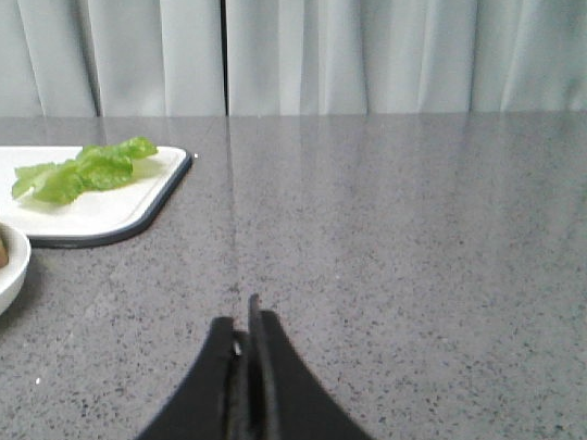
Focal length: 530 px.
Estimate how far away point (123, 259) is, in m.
0.37
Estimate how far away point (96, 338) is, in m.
0.29
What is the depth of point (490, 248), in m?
0.37
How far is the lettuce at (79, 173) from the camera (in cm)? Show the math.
True size: about 14.1 cm
Edges: (12, 195), (157, 149)
Apparent size = sqrt((157 - 12)^2 + (195 - 149)^2) = 152 px
Depth = focal length * true size / apparent size = 530 * 14.1 / 152 = 49.2 cm
